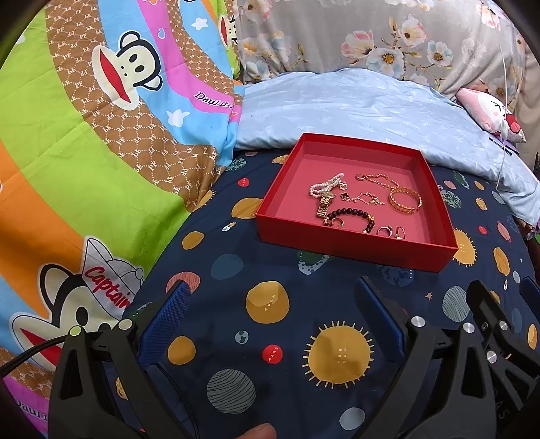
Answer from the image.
Operator: I want to know how far pixel 241,108 is from the camera.
a: 42.1 inches b: 20.9 inches c: 85.0 inches d: 171.5 inches
Robot: b
Operator: Let me know the depth of pixel 124,70.
a: 5.4 inches b: 10.4 inches
Robot: b
Operator: How far away does pixel 367,236 sit from the point where this was shot?
a: 7.6 inches b: 13.7 inches
Robot: a
